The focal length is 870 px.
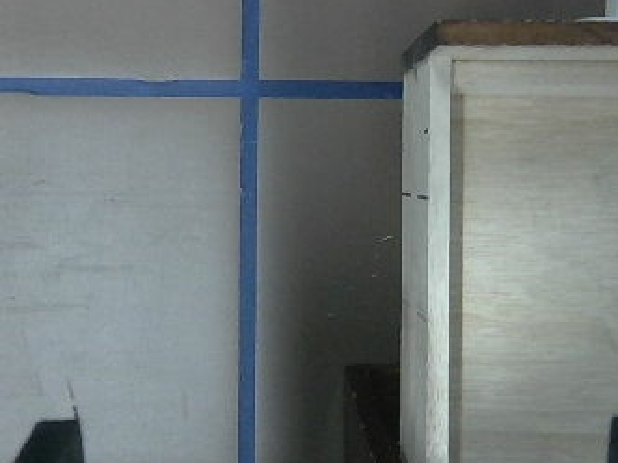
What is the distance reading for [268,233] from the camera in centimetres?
50.5

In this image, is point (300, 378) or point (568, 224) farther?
point (300, 378)

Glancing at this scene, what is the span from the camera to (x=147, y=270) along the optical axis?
50.4cm

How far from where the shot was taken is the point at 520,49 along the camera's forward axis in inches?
12.71

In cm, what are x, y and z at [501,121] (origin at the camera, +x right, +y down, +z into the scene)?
(8.6, -4.9, 39.0)

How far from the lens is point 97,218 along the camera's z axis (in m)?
0.498

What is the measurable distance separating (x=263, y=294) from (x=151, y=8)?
175mm

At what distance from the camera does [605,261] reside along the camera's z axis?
0.395 metres

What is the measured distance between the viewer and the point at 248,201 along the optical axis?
501mm

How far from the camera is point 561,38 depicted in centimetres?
32.2

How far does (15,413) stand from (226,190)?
183mm

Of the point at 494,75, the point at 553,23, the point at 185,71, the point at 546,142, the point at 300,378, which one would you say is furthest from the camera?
the point at 300,378

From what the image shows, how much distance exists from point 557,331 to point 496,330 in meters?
0.028

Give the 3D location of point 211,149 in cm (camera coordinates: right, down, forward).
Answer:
(-5.6, -4.7, 49.5)

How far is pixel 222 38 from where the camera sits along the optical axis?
486mm

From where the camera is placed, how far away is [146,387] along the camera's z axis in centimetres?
51.5

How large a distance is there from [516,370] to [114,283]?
0.235 meters

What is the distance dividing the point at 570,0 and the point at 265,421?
0.989 ft

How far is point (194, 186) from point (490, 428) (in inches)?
8.37

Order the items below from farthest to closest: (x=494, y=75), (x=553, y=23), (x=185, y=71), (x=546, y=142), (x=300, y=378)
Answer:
(x=300, y=378), (x=185, y=71), (x=546, y=142), (x=494, y=75), (x=553, y=23)

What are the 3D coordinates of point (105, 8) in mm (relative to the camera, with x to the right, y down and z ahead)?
(-113, -124, 479)

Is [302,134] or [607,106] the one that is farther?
[302,134]

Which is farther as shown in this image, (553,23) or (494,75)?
(494,75)
